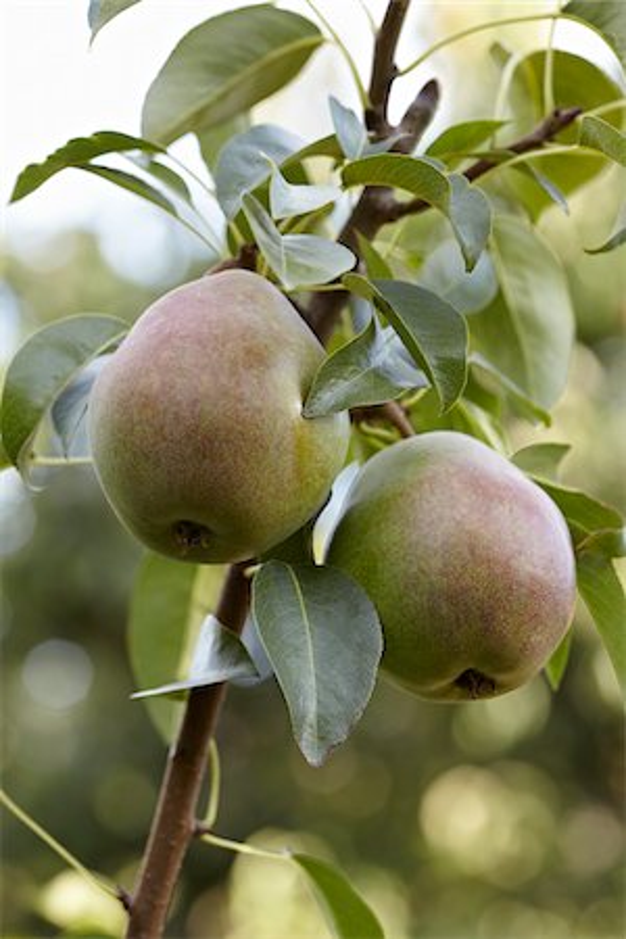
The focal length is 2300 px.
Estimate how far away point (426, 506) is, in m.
0.646
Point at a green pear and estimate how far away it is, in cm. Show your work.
Location: (215, 422)
Edge pixels: (205, 562), (224, 272)
Size in pixels = sqrt((224 - 205)**2 + (562 - 272)**2) = 291 px
Physical size ~ 7.7 cm
Depth = focal length * physical size / size in pixels = 2300 * 7.7 / 291 = 60.9 cm
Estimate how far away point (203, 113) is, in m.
0.776
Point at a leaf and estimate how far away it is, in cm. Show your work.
Location: (318, 649)
Edge pixels: (301, 566), (336, 743)
Size in pixels = sqrt((336 - 301)**2 + (743 - 566)**2) = 180 px
Physical size ~ 4.8 cm
Depth = focal length * physical size / size in pixels = 2300 * 4.8 / 180 = 61.3 cm
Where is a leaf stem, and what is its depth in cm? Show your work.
Location: (474, 32)
Edge pixels: (399, 71), (562, 13)
Size in pixels = sqrt((562 - 399)**2 + (71 - 13)**2) = 173 px
Physical size ~ 5.6 cm
Depth = focal length * physical size / size in pixels = 2300 * 5.6 / 173 = 74.5 cm
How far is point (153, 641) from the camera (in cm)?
87.0
